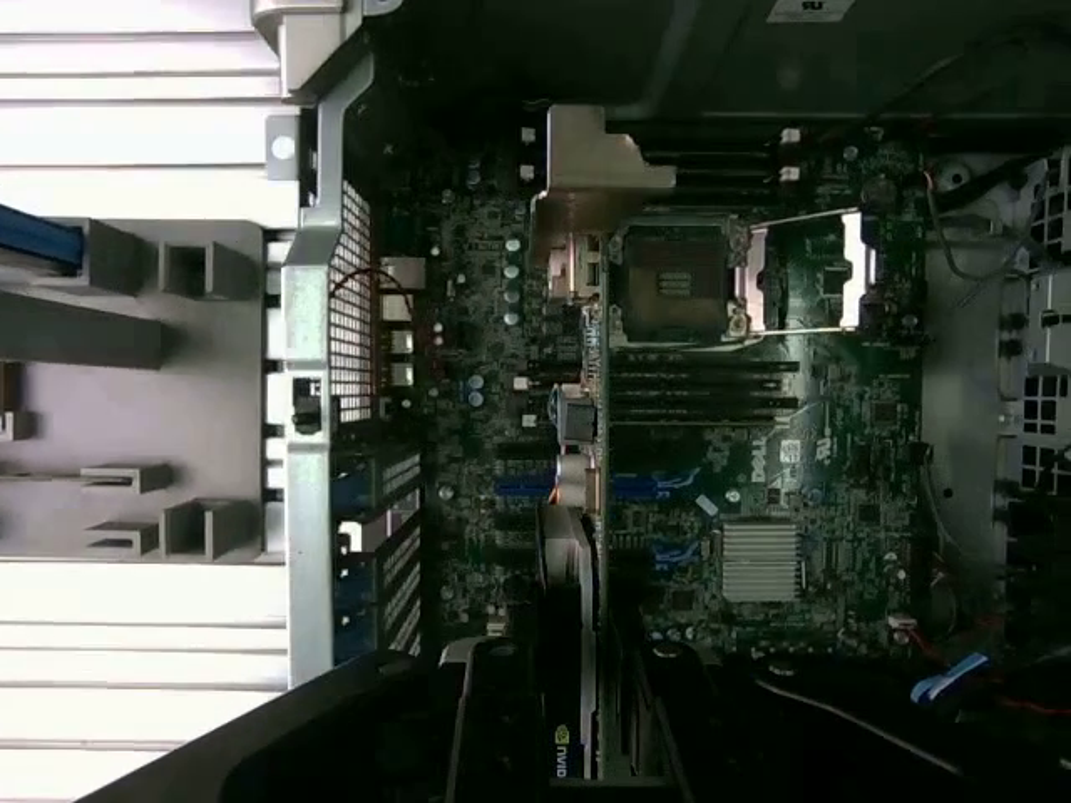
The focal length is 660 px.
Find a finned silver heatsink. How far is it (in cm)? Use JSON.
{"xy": [760, 547], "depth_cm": 37.4}
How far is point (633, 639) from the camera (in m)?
0.121
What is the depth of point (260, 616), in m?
0.407
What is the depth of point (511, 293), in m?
0.368
